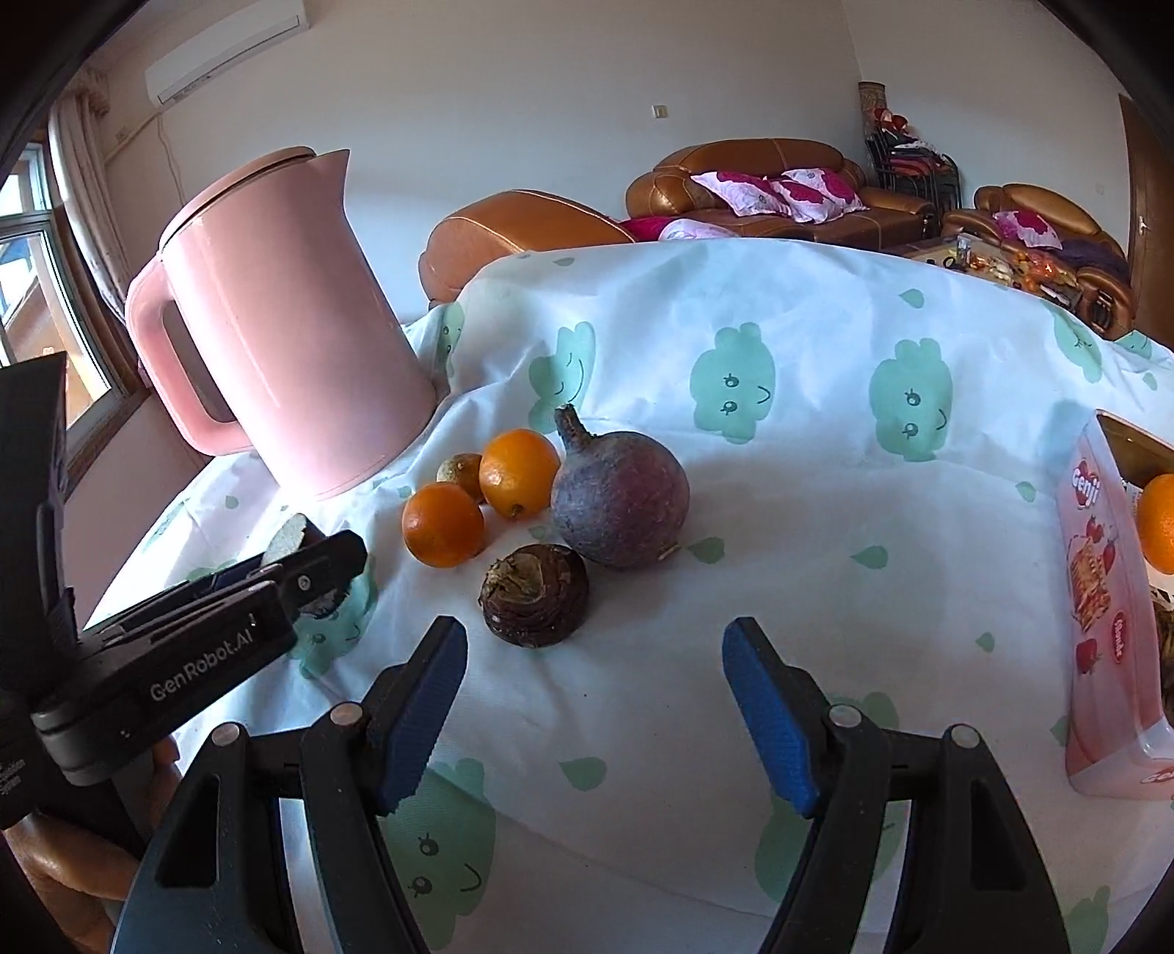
I need the width of the dark brown husked fruit at 533,593.
around 1.5 inches
distance from camera to the dark brown husked fruit at 533,593?
around 5.7 inches
Find the distance between the large purple fruit at 620,500 and the camera.
around 5.5 inches
